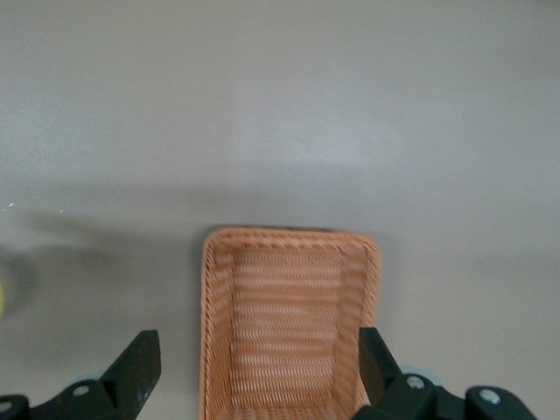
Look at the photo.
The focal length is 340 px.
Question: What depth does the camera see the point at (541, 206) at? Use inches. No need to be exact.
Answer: The camera is 21 inches from the point at (541, 206).

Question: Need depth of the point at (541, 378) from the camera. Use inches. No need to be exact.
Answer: Around 23 inches.

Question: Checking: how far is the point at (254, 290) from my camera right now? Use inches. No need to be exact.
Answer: About 21 inches.

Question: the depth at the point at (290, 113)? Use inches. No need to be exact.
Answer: It's roughly 20 inches from the lens.

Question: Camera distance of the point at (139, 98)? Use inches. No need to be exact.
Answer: Roughly 19 inches.

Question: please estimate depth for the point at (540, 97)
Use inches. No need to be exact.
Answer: About 20 inches from the camera.

